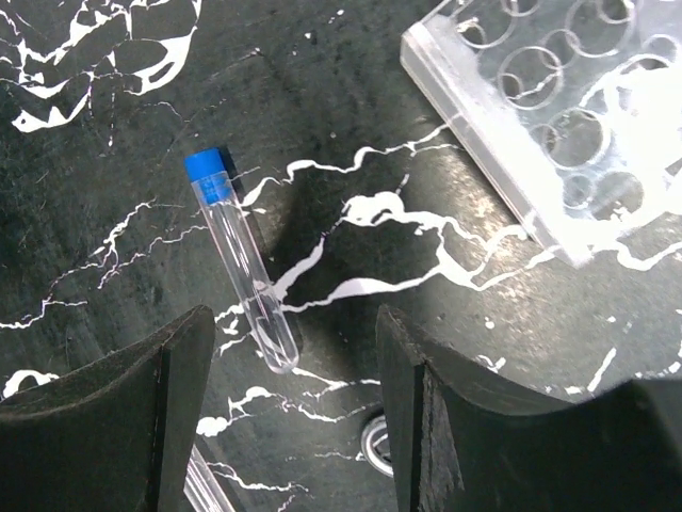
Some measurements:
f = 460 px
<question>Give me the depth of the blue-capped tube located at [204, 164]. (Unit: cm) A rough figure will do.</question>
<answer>about 15 cm</answer>
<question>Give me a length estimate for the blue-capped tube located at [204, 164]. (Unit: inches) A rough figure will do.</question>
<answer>about 3 in</answer>
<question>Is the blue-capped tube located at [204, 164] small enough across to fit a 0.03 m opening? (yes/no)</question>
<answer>yes</answer>
